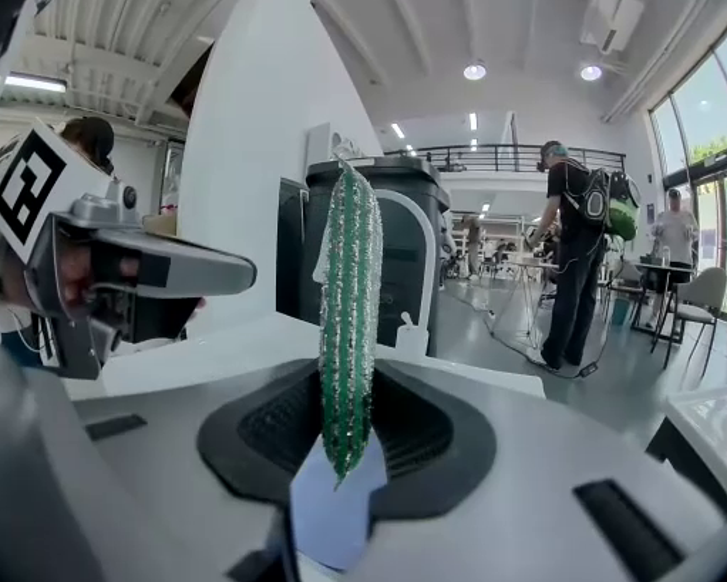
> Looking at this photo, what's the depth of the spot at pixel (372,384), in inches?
3.6 inches
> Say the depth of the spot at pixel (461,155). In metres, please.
4.679 metres
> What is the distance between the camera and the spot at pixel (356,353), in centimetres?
8.5 centimetres
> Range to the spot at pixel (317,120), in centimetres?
184.3 centimetres
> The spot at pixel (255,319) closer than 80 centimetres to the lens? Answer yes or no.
yes
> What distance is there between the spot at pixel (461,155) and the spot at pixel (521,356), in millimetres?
5318 millimetres
